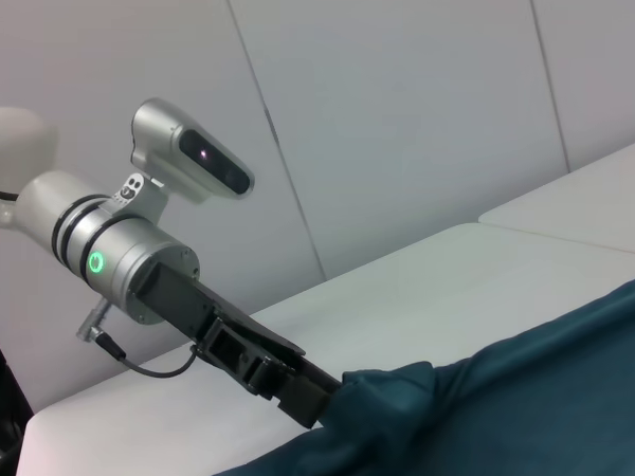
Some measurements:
* **which nearer the spot at pixel column 552, row 205 or the spot at pixel column 522, row 174:** the spot at pixel column 552, row 205
* **depth of the spot at pixel column 592, row 208:** 73.8cm
* **distance camera to the spot at pixel column 339, row 361:** 59.0cm
* **camera distance the spot at pixel column 507, row 107 minus the spot at pixel column 265, row 424:** 38.0cm
* **dist the spot at pixel column 522, row 174 to the spot at pixel column 265, row 424:** 58.4cm
* **depth of the spot at pixel column 563, row 422:** 39.5cm
